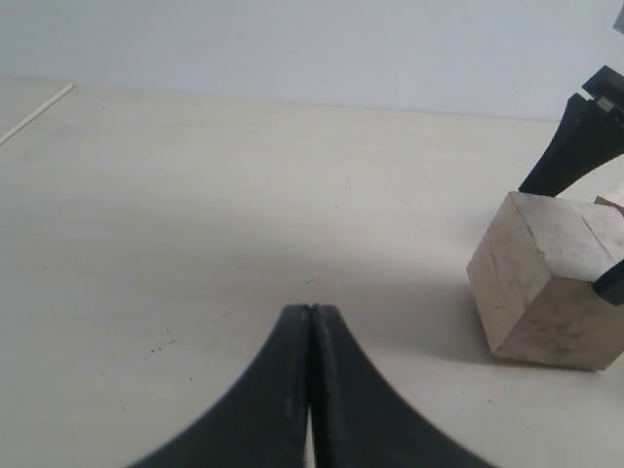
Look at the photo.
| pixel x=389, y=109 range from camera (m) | 0.666 |
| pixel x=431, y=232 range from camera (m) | 0.434 |
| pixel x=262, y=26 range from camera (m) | 0.626 |
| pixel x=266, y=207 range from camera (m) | 0.458 |
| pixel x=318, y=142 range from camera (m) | 0.573 |
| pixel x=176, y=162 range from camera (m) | 0.522 |
